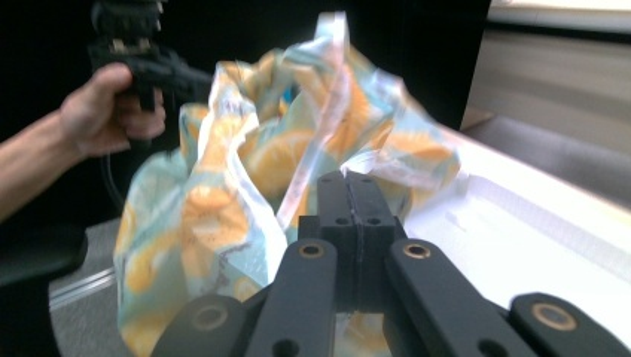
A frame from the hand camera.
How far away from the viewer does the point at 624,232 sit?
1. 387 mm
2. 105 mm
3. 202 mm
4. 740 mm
1
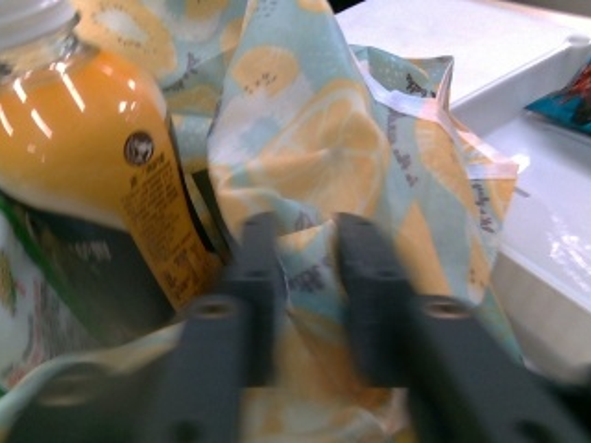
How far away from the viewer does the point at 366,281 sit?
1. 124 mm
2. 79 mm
2
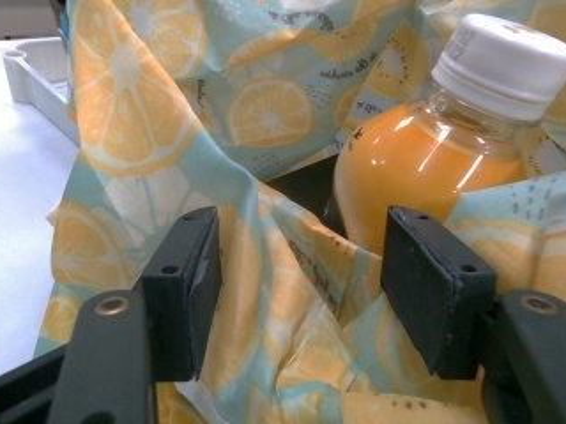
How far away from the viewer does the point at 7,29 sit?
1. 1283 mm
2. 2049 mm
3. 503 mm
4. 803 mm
1
